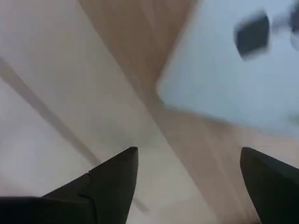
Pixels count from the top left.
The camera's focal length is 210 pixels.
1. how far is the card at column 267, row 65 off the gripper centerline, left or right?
right: 0.028 metres
